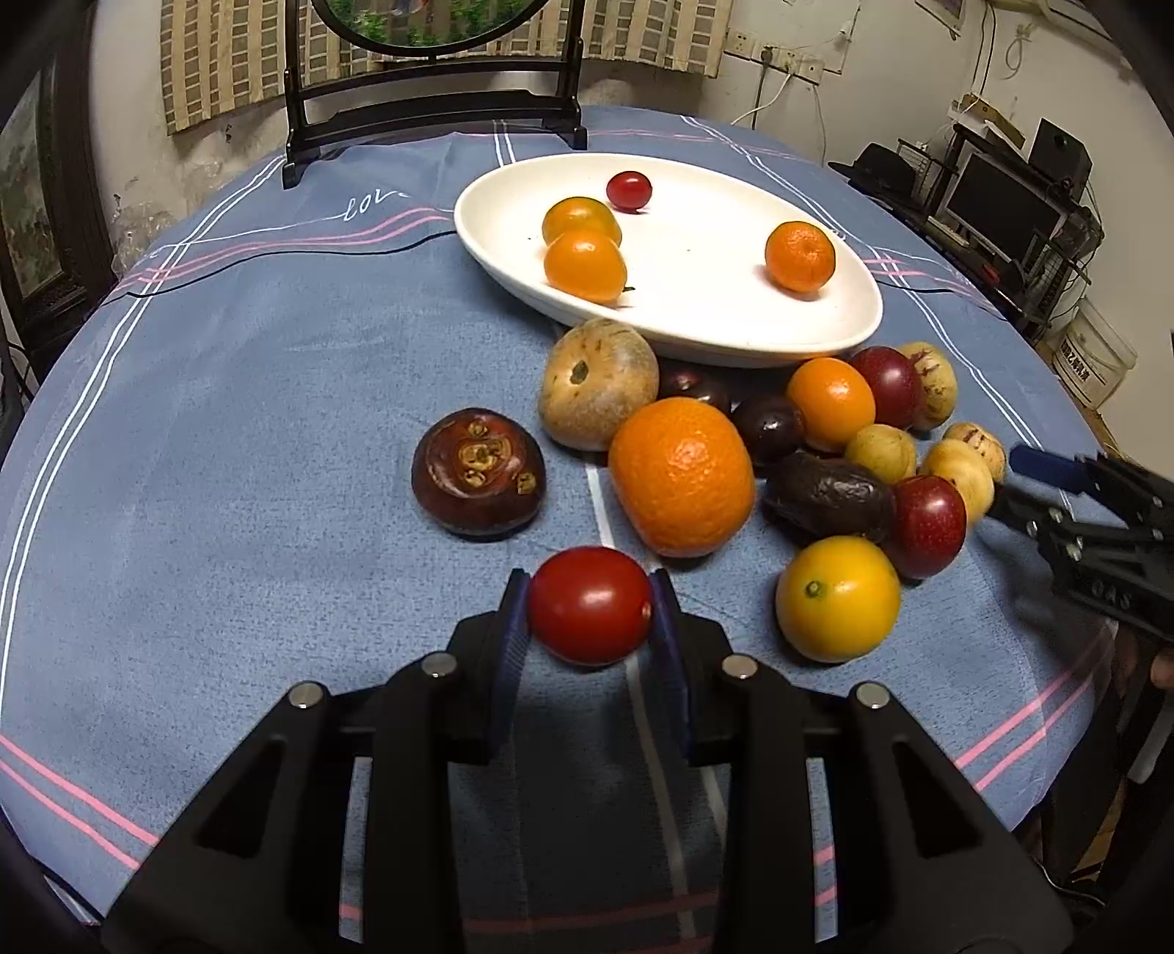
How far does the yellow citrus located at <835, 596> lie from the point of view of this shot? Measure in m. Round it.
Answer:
0.10 m
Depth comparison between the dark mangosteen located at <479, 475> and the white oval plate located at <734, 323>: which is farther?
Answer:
The white oval plate
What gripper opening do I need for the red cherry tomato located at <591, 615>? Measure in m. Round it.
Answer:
0.03 m
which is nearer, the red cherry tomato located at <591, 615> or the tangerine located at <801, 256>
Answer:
The red cherry tomato
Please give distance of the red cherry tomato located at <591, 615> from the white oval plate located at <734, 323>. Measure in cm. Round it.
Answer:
17 cm
